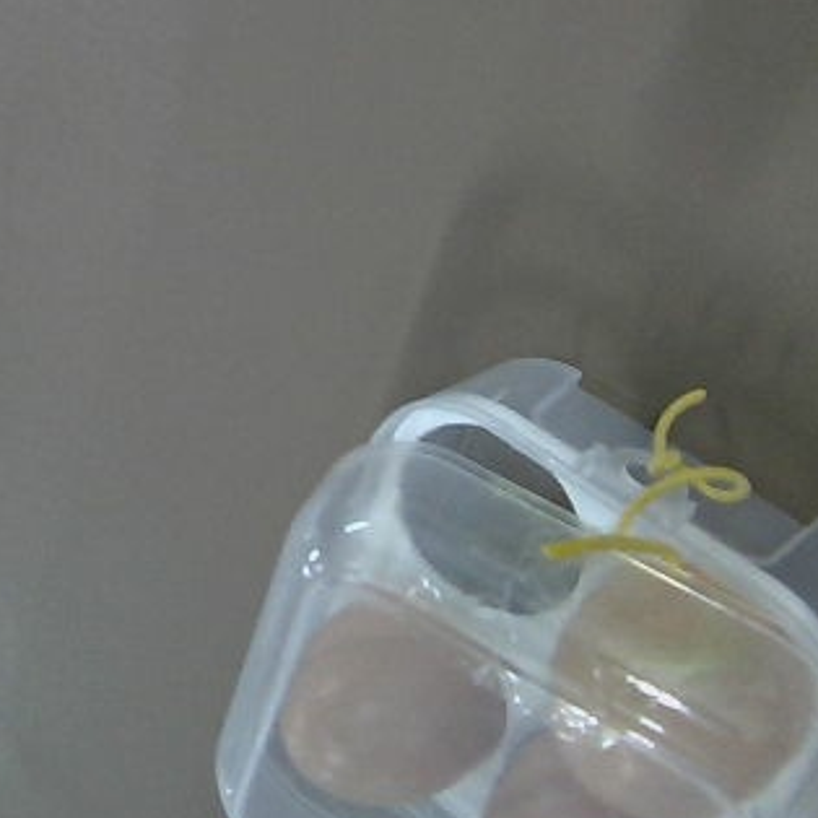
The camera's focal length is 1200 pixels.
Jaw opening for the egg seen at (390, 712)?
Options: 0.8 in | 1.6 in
1.6 in

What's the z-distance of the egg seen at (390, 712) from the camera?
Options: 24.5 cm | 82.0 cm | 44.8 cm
24.5 cm

